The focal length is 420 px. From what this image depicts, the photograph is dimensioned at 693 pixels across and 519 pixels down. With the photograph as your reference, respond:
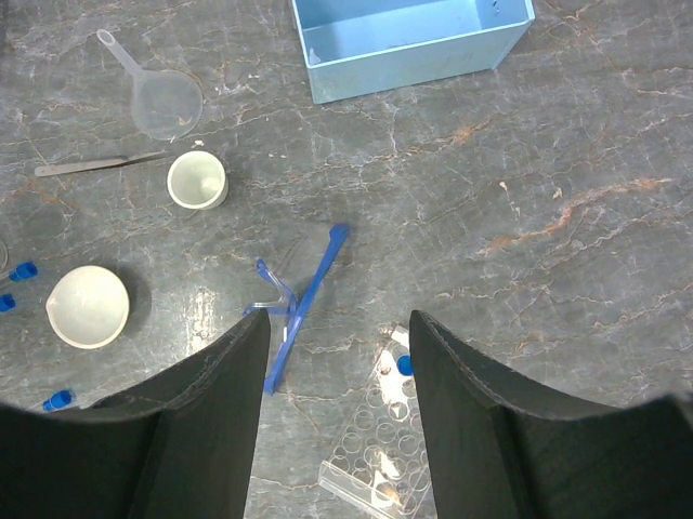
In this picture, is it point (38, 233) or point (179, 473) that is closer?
point (179, 473)

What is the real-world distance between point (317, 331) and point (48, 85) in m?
0.324

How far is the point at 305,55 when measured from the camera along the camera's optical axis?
298 mm

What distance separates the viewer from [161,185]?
1.200 feet

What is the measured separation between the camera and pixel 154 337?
0.355 meters

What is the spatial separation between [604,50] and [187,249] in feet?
1.345

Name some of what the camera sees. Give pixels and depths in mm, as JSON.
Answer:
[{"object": "blue stick tools", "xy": [298, 308], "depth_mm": 349}]

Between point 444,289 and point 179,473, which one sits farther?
point 444,289

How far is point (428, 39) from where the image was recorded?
1.227 feet

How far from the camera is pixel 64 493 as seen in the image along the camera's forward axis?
0.046 meters

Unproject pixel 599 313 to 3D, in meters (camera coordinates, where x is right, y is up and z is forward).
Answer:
(0.217, -0.045, 0.357)

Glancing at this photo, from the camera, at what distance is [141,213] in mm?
363

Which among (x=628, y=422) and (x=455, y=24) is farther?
(x=455, y=24)

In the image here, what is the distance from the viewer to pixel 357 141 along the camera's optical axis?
1.212 feet

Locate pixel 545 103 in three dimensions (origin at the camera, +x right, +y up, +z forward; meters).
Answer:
(0.178, 0.140, 0.373)

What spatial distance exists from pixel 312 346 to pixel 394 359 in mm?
69

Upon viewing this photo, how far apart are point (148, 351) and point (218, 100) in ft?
0.741

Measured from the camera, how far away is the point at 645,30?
37.9 cm
